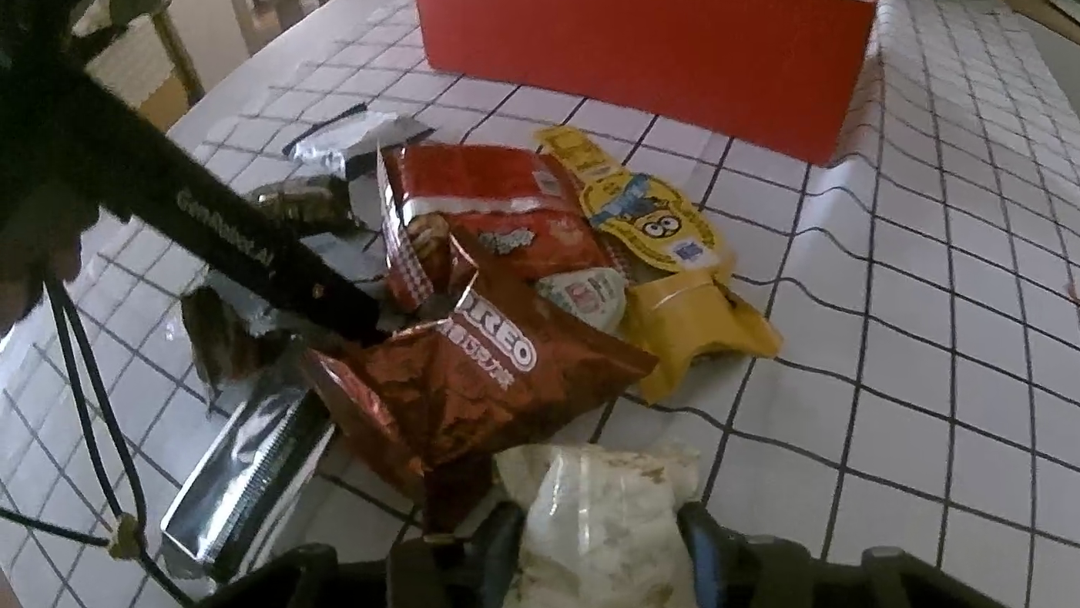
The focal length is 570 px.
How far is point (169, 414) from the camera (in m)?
0.21
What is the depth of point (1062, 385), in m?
0.22
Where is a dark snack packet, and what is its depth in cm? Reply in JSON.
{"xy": [500, 372], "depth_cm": 16.5}
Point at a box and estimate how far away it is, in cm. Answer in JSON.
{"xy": [727, 14], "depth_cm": 23.9}
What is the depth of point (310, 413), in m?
0.19
